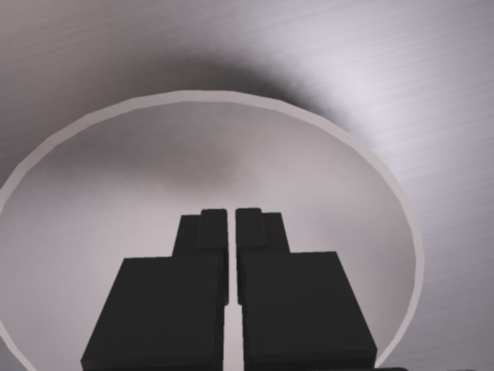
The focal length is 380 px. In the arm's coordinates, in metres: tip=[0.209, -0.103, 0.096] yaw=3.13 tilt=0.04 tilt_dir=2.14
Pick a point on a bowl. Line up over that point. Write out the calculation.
Bowl: pixel (188, 168)
Where the gripper would land: (230, 194)
Offset right in the image ≈ -0.016 m
Offset up in the image ≈ 0.012 m
Image right, in the arm's axes = (cos(yaw), sin(yaw)) = (cos(3.13), sin(3.13)) = (-1.000, 0.012)
Image up, in the arm's axes = (-sin(yaw), cos(yaw)) = (-0.012, -1.000)
Move = offset right * image right + offset up * image up = -0.016 * (-1.000, 0.012) + 0.012 * (-0.012, -1.000) = (0.016, -0.012) m
New position = tip + move = (0.209, -0.103) + (0.016, -0.012) = (0.225, -0.115) m
Distance to move = sqrt(0.016^2 + (-0.012)^2) = 0.02000 m
Lined up before moving (within 0.02 m)? 0.02000 >= 0.02, so no
